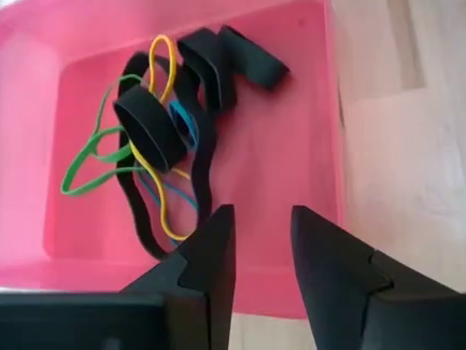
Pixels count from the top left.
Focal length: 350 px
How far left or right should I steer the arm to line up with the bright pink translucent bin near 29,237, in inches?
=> 6.6 to the left
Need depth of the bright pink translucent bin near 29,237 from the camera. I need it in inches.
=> 10.5
